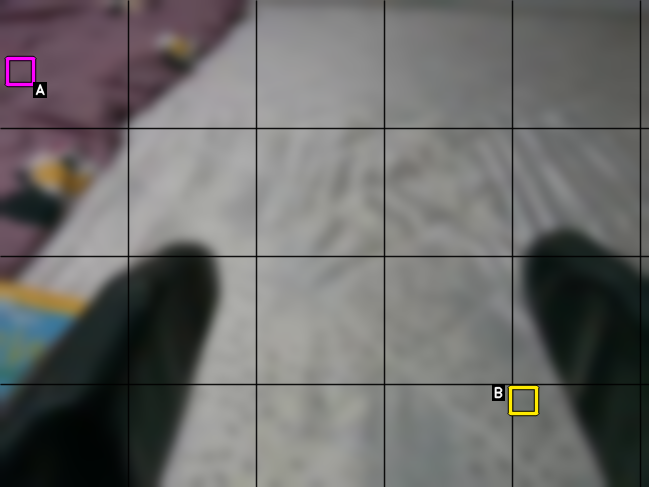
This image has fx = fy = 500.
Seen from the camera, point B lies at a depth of 31.1 cm.
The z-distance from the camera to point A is 74.9 cm.
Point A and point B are 81.3 cm apart.
